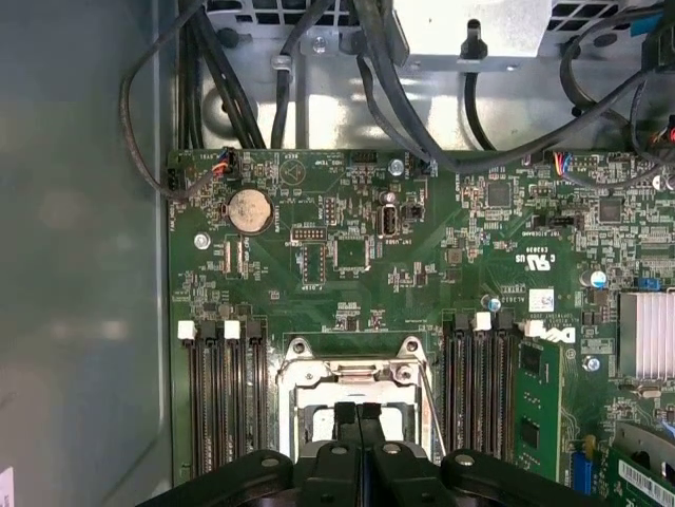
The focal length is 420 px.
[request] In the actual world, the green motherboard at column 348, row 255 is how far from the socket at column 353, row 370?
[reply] In the real scene, the green motherboard at column 348, row 255 and the socket at column 353, row 370 are separated by 5.5 centimeters, point to point.
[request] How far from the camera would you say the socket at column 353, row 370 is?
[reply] Relative to the camera, the socket at column 353, row 370 sits at a depth of 20.0 centimeters.
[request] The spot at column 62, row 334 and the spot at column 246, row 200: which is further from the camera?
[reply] Given the spot at column 62, row 334 and the spot at column 246, row 200, the farther one from the lens is the spot at column 246, row 200.
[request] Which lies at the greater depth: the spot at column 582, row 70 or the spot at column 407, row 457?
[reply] For the spot at column 582, row 70 versus the spot at column 407, row 457, the deeper object is the spot at column 582, row 70.
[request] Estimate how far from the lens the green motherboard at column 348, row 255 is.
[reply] Seen from the camera, the green motherboard at column 348, row 255 lies at a depth of 20.5 centimeters.
